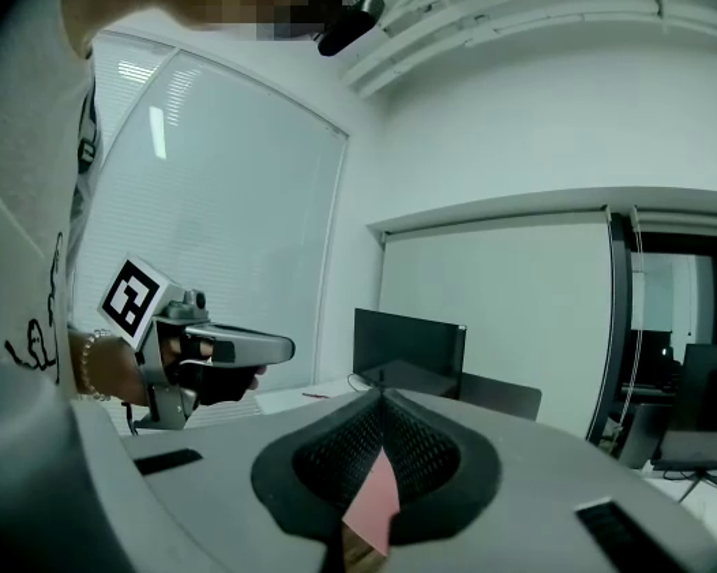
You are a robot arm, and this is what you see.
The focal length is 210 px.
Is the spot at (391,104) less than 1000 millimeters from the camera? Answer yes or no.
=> No.
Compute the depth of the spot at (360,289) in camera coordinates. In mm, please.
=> Roughly 1474 millimeters.
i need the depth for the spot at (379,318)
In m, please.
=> Maybe 1.043 meters.
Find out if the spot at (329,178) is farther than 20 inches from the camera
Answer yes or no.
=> Yes.
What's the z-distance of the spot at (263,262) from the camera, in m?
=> Depth: 1.079 meters.
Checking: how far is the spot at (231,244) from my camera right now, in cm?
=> It's about 96.4 centimeters away.
